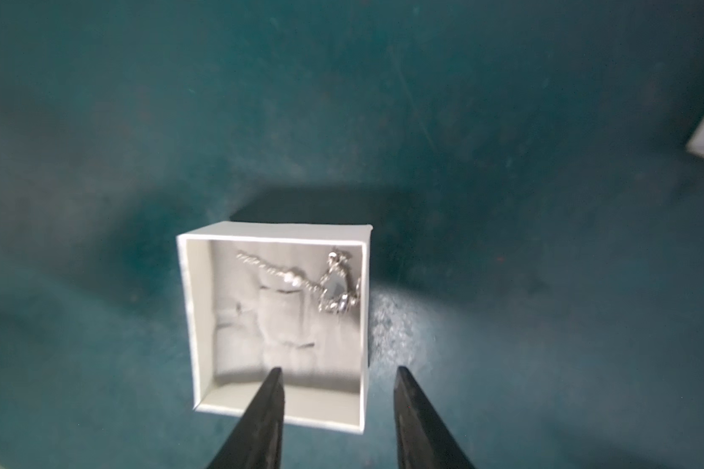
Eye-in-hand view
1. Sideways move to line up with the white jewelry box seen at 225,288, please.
left by 5.4 centimeters
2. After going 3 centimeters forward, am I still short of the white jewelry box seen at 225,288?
yes
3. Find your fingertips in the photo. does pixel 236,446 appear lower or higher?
lower
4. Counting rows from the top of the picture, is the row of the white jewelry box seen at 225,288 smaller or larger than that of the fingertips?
smaller
